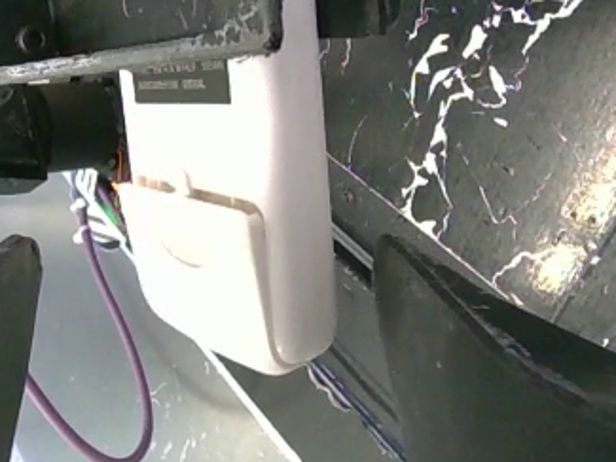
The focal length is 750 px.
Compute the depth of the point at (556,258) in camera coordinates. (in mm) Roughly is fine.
310 millimeters
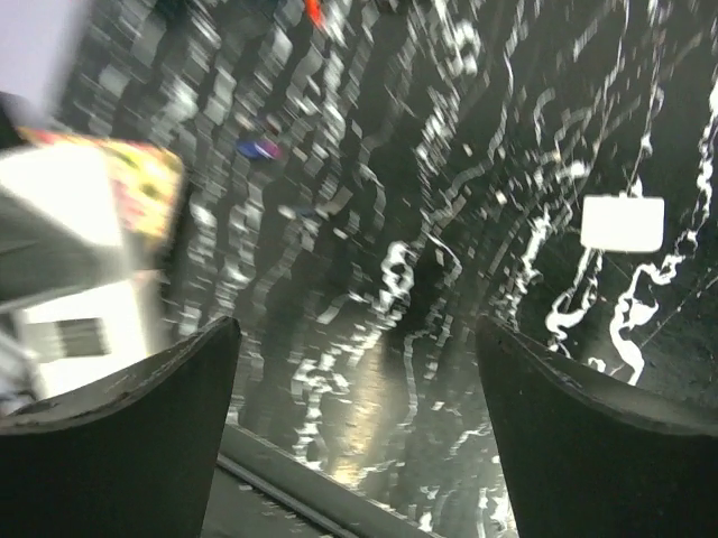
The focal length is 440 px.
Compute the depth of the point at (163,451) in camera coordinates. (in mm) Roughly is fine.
93 millimeters
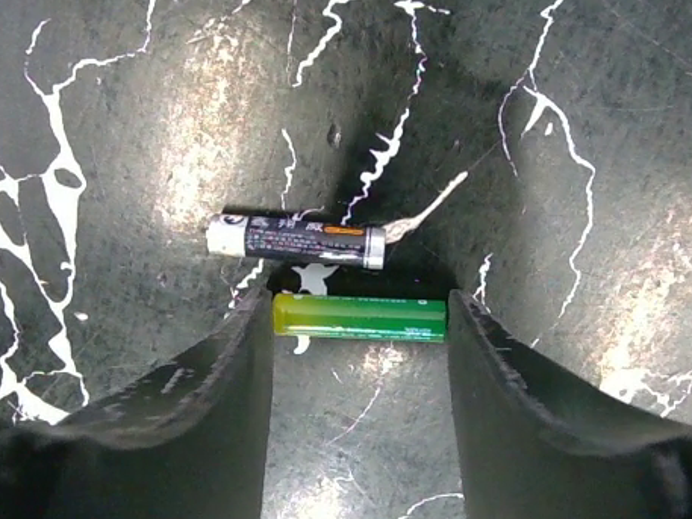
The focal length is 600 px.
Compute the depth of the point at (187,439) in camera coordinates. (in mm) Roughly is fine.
73 millimeters
